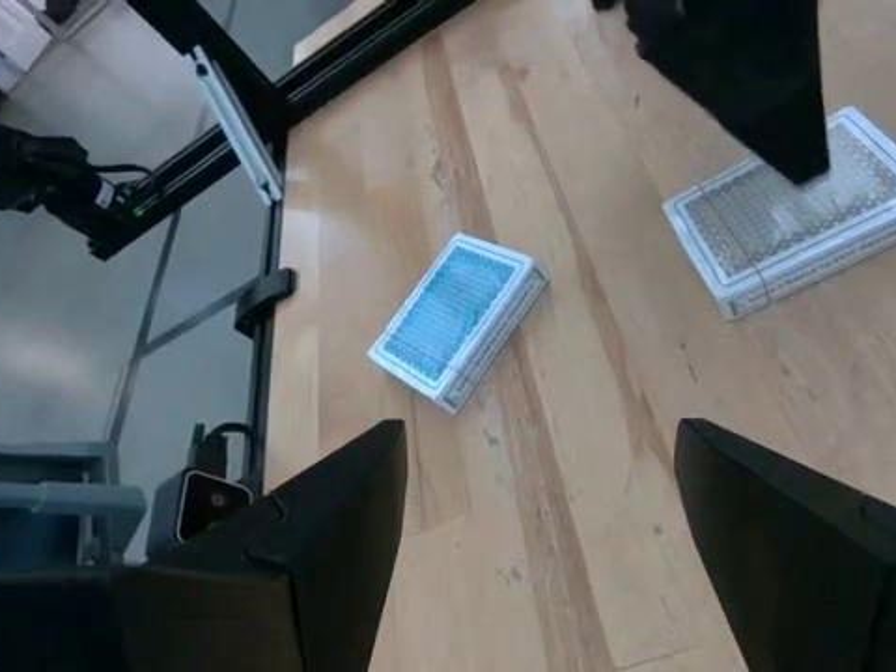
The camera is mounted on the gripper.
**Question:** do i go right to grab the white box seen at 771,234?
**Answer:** Yep

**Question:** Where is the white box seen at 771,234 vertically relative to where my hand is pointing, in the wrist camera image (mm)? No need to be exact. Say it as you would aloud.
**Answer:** Up: nine millimetres

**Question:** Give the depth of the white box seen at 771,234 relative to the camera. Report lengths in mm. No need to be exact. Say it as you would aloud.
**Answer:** Two hundred fifty millimetres

